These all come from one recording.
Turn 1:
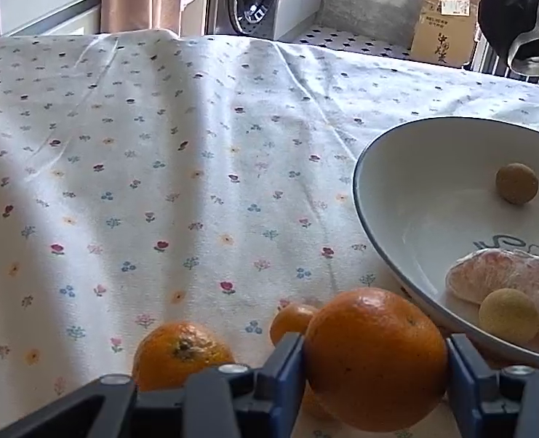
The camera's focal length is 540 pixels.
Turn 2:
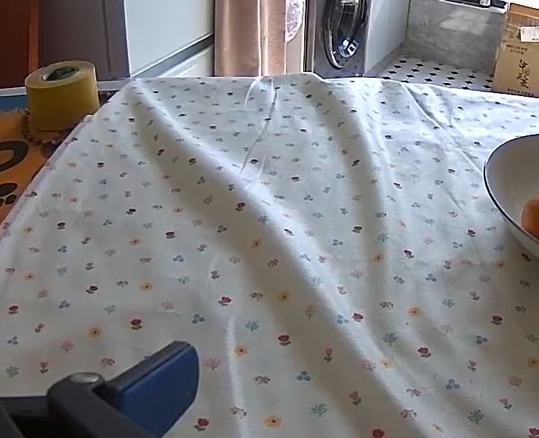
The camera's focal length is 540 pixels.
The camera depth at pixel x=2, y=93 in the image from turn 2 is 63.6 centimetres.
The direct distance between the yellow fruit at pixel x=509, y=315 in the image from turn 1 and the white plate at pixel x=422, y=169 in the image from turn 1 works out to 12.2 centimetres.
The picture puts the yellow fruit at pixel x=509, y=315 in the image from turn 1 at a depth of 21.6 centimetres.
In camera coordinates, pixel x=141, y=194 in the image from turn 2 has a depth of 43.1 centimetres.
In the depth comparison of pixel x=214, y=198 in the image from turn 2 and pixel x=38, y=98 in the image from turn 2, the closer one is pixel x=214, y=198 in the image from turn 2.
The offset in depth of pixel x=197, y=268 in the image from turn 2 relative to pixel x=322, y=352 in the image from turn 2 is 5.8 centimetres.
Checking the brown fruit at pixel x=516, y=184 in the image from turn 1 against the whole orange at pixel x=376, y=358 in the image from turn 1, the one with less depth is the whole orange.
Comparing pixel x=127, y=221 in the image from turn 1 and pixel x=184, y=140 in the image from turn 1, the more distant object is pixel x=184, y=140 in the image from turn 1.
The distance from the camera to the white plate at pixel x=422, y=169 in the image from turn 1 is 31.3 centimetres.
